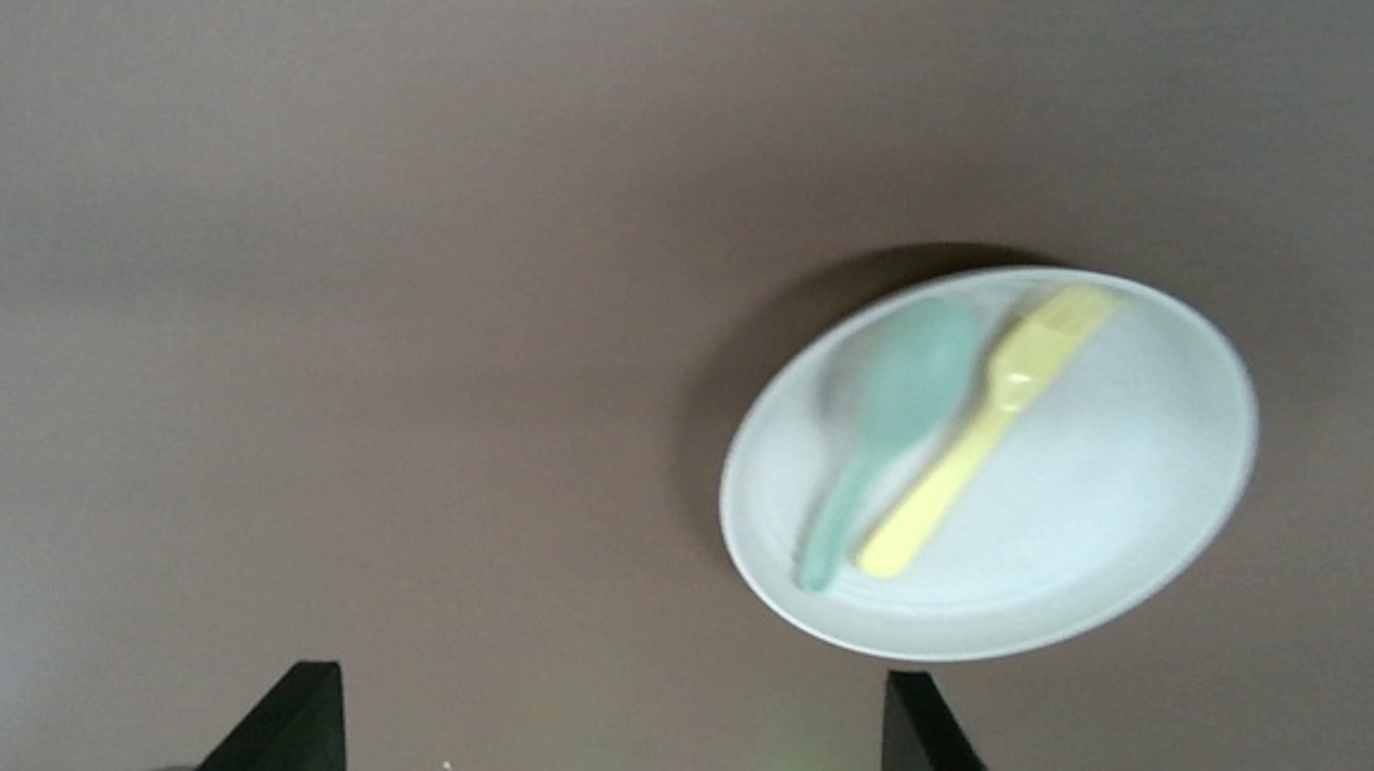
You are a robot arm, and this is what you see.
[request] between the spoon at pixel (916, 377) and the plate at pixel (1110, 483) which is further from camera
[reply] plate
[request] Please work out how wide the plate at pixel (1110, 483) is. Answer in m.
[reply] 0.201
